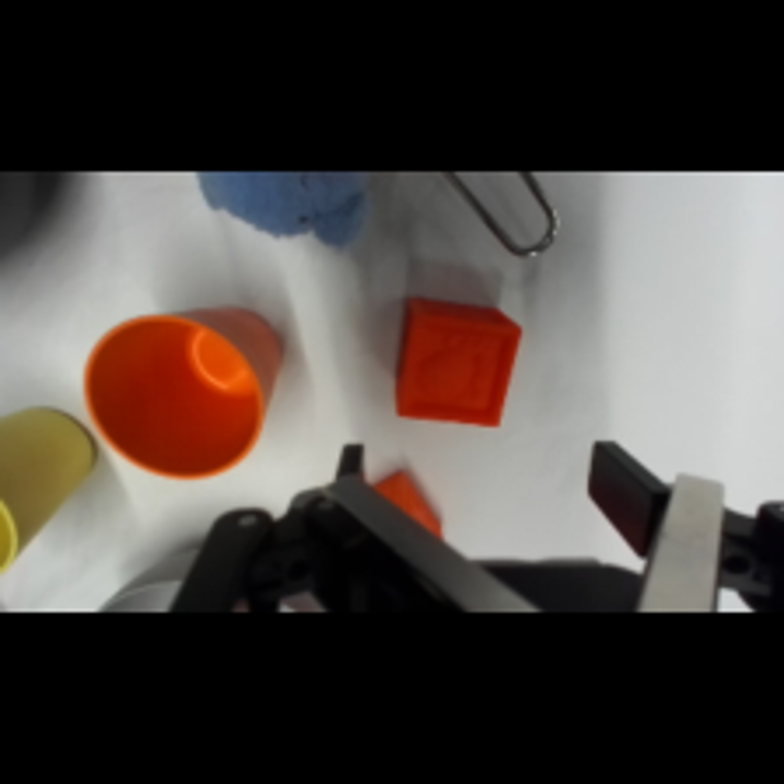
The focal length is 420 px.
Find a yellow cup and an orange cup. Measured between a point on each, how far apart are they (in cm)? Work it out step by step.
Yellow cup: at (36, 467), depth ≈ 23.0 cm
Orange cup: at (176, 393), depth ≈ 23.7 cm
Offset in the image plane ≈ 8.3 cm
Depth offset = 23.7 − 23.0 = 0.7 cm
Straight-line distance = √(offset in the image plane² + depth offset²) = √(8.3² + 0.7²) = 8.3 cm
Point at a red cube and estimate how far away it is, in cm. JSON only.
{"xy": [460, 362], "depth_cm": 21.2}
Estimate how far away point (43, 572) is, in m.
0.313
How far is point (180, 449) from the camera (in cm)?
21.2
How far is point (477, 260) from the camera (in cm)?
23.9
